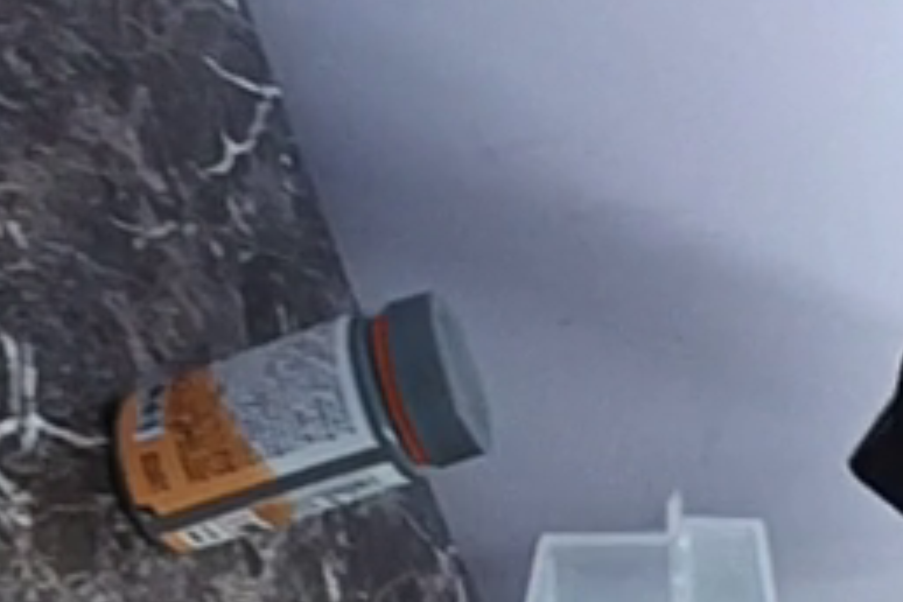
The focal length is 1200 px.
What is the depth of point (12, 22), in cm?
35.4
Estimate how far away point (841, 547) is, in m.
0.821
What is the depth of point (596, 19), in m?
0.737
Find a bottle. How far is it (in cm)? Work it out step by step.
Pixel: (316, 421)
Edges: (267, 343), (325, 508)
Size in the image = √((325 - 267)² + (508 - 343)²) = 175 px
Real size ≈ 5.1 cm
Distance from the camera = focal length · real size / size in the image = 1200 · 5.1 / 175 = 35.0 cm
